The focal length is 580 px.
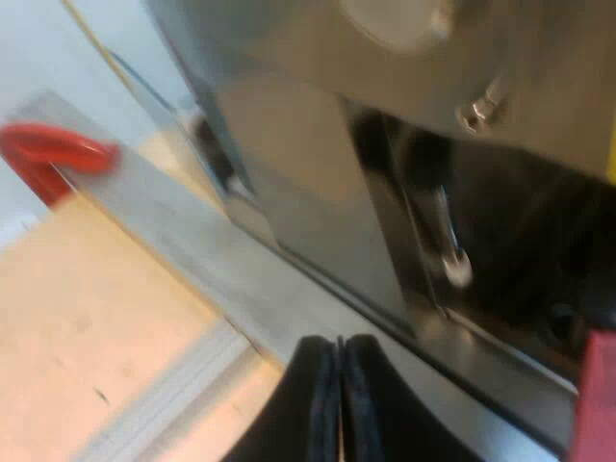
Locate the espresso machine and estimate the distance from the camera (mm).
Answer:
(318, 221), 314 mm

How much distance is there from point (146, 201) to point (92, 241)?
3.64 inches

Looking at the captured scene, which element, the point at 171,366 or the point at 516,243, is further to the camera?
the point at 171,366

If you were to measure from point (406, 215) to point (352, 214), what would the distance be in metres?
0.026

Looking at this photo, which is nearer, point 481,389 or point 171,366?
point 481,389

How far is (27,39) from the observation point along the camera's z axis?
621 millimetres

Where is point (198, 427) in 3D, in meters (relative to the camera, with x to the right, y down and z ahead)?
(-0.075, 0.117, 0.378)

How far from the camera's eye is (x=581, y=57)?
12.7 centimetres

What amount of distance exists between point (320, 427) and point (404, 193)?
0.178 m

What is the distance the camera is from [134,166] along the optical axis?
18.98 inches

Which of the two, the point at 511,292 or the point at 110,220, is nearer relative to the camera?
the point at 511,292

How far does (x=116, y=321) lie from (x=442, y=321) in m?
0.257

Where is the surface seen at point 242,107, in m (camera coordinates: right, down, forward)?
(-0.035, -0.066, 0.279)

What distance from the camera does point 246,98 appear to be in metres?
0.269

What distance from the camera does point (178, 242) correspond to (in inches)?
16.36

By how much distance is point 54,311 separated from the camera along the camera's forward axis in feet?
1.551

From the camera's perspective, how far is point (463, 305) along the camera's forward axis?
0.320 m

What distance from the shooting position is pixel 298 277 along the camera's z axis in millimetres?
368
